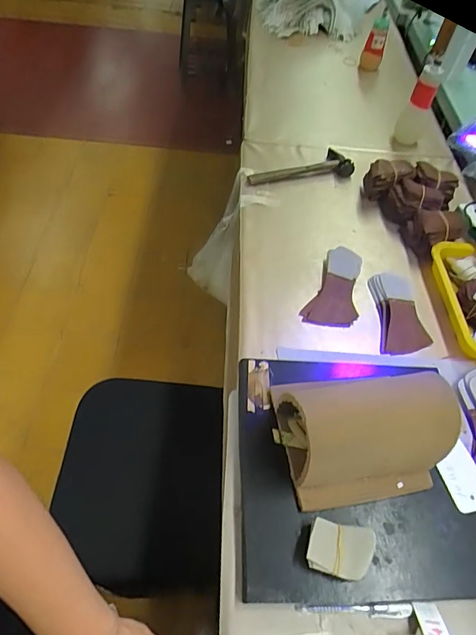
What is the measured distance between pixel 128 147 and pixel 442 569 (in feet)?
7.102

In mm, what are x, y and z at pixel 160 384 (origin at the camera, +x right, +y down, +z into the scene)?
(-162, 140, 895)

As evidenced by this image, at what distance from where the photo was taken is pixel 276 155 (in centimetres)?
103.4

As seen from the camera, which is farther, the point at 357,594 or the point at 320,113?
the point at 320,113

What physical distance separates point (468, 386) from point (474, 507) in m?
0.185

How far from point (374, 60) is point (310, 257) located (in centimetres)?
85.4

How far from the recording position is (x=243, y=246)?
80.0 centimetres

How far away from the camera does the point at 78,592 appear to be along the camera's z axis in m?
0.359

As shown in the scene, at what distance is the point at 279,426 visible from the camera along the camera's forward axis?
1.894ft

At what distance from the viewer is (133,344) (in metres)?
1.566

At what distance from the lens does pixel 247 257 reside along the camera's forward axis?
0.792 meters

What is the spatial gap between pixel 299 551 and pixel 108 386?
0.530m

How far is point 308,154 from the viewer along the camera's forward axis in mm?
1034

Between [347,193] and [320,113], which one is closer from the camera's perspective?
[347,193]

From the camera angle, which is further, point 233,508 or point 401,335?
point 401,335

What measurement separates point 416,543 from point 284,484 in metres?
0.169

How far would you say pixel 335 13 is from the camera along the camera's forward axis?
4.579 feet

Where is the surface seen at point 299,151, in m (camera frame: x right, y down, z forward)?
(0.149, -0.406, 1.049)

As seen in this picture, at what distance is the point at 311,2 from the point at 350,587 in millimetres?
1608

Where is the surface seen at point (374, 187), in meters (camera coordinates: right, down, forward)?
(0.282, -0.268, 0.886)

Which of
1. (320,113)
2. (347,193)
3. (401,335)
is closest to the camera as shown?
(401,335)

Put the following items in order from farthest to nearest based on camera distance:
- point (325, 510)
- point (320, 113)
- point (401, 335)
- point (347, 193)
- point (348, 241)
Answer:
point (320, 113), point (347, 193), point (348, 241), point (401, 335), point (325, 510)

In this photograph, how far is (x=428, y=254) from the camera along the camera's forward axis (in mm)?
823
